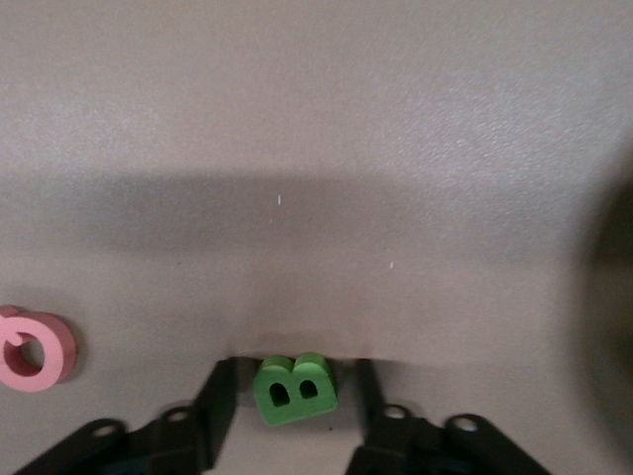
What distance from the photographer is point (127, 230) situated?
0.488ft

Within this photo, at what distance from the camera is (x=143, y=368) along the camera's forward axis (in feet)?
0.52

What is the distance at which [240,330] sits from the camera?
0.15 metres

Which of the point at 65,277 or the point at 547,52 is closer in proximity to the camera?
the point at 547,52

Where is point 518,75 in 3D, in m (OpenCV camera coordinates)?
(0.069, -0.057, 0.132)

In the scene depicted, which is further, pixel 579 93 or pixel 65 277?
pixel 65 277

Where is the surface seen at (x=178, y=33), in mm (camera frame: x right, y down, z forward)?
(-50, -74, 136)

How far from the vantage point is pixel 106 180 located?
14.6 cm

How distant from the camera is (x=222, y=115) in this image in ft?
0.46

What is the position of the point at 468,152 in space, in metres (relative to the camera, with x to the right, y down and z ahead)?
(0.053, -0.031, 0.136)

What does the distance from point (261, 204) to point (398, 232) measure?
52 millimetres

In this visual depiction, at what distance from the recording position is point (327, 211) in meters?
0.14

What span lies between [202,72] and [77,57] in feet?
0.15

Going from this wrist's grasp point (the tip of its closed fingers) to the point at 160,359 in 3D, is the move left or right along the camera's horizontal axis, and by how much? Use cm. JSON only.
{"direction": "left", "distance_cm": 5.4}

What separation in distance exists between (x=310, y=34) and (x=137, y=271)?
110 mm

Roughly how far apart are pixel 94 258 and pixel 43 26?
0.286 ft

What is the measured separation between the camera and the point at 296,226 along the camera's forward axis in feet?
0.47

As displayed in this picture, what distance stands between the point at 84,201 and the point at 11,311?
0.06m

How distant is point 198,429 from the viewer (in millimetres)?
113

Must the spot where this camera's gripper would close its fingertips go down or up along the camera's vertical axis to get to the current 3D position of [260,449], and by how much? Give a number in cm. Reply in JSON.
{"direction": "down", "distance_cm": 2.9}

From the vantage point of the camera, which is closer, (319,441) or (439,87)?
(439,87)

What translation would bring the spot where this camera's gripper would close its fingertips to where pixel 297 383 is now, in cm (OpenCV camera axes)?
(0.3, -0.5, -2.0)

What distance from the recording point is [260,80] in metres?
0.14

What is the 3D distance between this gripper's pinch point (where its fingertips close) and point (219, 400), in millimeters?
39

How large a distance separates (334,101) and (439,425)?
0.434 ft
